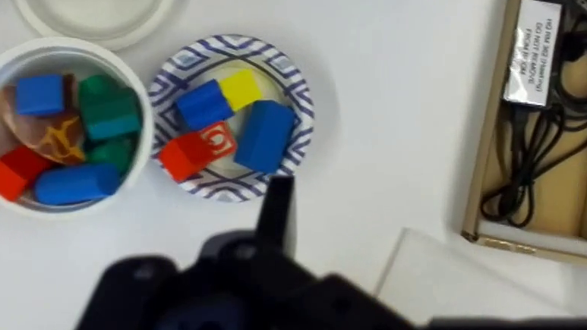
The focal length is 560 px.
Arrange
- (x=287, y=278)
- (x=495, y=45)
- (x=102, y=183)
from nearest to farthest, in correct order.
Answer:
(x=287, y=278) < (x=102, y=183) < (x=495, y=45)

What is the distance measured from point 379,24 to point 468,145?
150 millimetres

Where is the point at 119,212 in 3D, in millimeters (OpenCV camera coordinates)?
(-165, 45, 554)

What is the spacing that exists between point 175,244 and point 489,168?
1.025ft

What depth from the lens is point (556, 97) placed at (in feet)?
1.690

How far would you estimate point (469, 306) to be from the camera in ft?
1.794

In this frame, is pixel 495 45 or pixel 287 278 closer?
pixel 287 278

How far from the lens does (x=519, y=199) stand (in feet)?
1.713

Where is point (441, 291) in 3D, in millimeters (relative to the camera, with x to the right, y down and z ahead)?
(146, 125, 547)

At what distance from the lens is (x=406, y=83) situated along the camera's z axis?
0.541 meters

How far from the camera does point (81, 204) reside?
497 millimetres

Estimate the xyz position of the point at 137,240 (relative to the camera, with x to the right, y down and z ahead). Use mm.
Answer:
(-149, 72, 555)

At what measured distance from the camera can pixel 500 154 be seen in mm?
527

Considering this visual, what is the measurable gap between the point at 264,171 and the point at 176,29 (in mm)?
165

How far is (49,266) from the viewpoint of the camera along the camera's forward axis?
0.559m

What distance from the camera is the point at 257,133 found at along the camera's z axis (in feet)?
1.657

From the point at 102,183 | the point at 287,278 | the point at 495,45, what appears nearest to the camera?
the point at 287,278

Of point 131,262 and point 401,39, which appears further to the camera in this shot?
point 401,39

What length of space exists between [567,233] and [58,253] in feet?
1.622

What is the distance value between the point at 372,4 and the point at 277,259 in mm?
467

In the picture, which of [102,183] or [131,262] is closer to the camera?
[131,262]

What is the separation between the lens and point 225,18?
54.2 centimetres

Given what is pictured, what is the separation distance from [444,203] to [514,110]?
11.3cm
